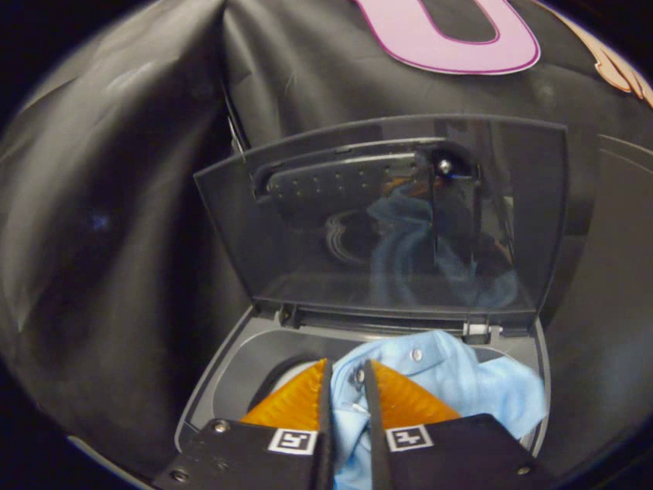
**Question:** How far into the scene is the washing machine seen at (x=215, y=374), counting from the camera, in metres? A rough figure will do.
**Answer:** 0.26 metres from the camera.

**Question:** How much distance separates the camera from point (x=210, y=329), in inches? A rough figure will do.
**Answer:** That's 14 inches.

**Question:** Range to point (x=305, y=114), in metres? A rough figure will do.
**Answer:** Maybe 0.37 metres.

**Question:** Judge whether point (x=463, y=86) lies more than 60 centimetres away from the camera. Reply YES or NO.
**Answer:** NO

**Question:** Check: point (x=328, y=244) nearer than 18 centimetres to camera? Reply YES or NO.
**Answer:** NO

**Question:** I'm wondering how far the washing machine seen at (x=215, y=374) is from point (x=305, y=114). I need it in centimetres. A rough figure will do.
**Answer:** approx 46 centimetres

